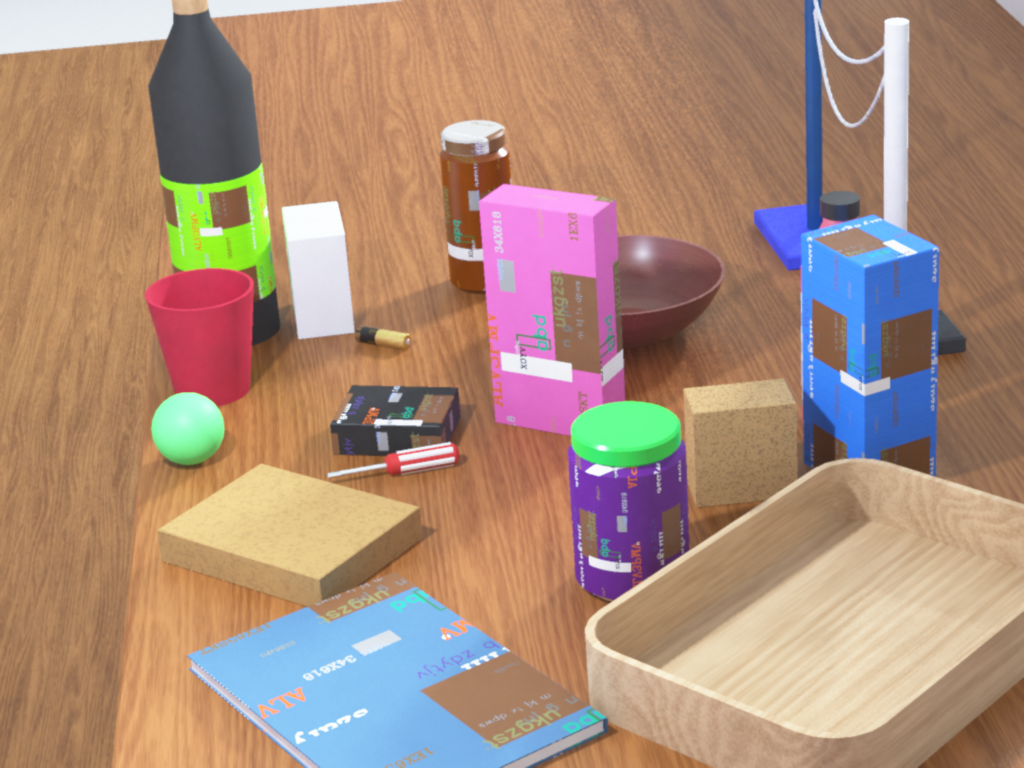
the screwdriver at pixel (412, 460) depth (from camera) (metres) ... 1.79
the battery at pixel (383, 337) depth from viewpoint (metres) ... 2.01
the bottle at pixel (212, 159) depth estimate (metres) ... 1.96
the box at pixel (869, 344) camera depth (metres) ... 1.65
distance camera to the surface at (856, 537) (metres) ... 1.66
